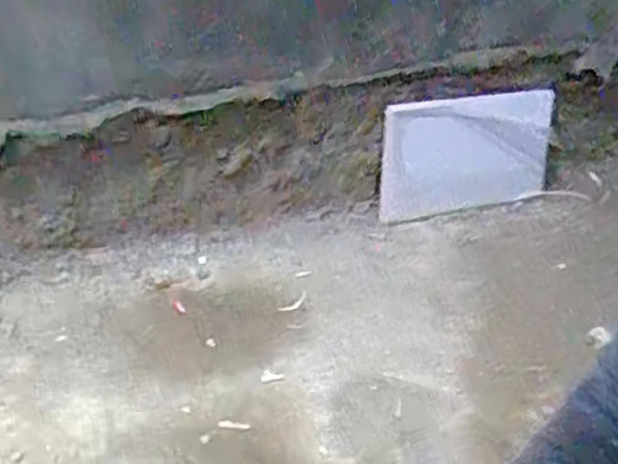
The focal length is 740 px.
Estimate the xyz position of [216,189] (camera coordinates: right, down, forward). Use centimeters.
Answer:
(-15.4, -7.1, 122.9)

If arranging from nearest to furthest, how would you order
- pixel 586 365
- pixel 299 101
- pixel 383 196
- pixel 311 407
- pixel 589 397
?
pixel 589 397 → pixel 311 407 → pixel 586 365 → pixel 299 101 → pixel 383 196

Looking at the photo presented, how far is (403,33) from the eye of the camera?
1165 millimetres

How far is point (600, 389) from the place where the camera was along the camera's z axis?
1.429 feet

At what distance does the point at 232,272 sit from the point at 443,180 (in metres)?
0.454

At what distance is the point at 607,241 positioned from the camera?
133.0 centimetres

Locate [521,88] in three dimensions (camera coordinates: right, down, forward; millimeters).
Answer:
(398, -270, 1384)

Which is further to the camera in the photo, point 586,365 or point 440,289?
point 440,289

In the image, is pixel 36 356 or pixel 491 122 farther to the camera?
pixel 491 122

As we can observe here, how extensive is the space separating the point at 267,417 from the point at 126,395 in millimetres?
181

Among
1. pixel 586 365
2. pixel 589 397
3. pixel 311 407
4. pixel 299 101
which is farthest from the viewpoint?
pixel 299 101

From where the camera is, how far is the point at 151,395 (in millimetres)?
944

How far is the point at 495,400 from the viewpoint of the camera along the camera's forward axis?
3.218 ft

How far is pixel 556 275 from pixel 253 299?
52.6 centimetres

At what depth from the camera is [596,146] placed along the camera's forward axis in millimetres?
1506

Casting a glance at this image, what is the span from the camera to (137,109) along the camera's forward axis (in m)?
1.055

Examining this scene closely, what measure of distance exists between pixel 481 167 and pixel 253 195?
453 mm

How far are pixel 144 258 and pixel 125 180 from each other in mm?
142

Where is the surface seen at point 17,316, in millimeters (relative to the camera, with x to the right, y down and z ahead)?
(-414, 120, 1054)

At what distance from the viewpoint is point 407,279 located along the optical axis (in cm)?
124.6

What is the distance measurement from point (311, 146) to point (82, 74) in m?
0.441

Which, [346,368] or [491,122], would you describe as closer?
[346,368]

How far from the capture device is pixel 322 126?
1246 mm
